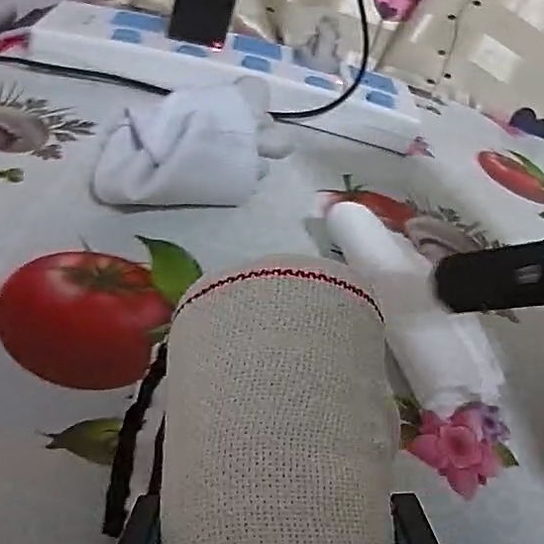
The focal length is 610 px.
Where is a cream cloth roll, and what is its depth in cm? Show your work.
Location: (281, 416)
Edge pixels: (163, 463), (389, 469)
Size in pixels = sqrt((389 - 163)**2 + (469 - 463)**2) = 226 px
True size ~ 4.1 cm
Distance = focal length * true size / size in pixels = 610 * 4.1 / 226 = 11.1 cm
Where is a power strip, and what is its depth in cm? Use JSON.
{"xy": [116, 41], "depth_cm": 32.8}
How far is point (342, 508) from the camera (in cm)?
9.8
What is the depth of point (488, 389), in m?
0.219
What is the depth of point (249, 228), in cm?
27.2
